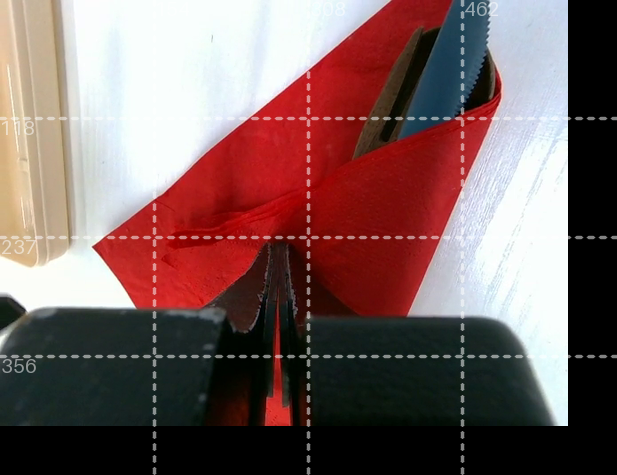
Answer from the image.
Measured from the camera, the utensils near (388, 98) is 11.3 centimetres away.
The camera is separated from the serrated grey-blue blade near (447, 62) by 10.1 centimetres.
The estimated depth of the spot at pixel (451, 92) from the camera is 10.2 centimetres.
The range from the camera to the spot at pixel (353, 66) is 12.2 centimetres.
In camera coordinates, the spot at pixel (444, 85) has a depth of 10.2 centimetres.
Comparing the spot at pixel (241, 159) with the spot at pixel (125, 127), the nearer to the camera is the spot at pixel (241, 159).
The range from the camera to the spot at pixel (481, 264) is 12.3 centimetres.
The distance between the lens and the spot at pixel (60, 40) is 17.5 centimetres.
